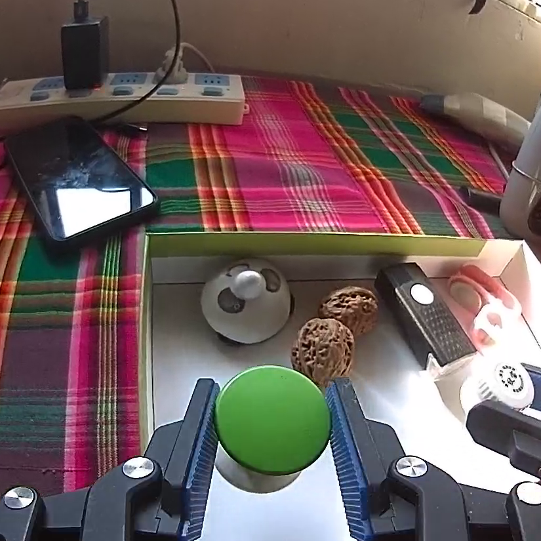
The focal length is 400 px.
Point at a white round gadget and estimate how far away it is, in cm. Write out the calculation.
Pixel: (247, 301)
Edge pixels: (207, 322), (287, 282)
Size in the image = √((287 - 207)² + (322 - 282)²) = 89 px
Actual size ≈ 4.3 cm
Distance from the camera = focal length · actual size / size in the image = 400 · 4.3 / 89 = 19.3 cm
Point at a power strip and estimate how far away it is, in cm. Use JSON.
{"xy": [116, 98], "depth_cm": 30.7}
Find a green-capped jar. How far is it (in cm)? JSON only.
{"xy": [273, 419], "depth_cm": 10.6}
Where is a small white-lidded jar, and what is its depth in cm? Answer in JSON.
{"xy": [503, 383], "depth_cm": 13.2}
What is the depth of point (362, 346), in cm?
20.1
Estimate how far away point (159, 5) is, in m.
0.374
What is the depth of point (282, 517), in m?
0.140
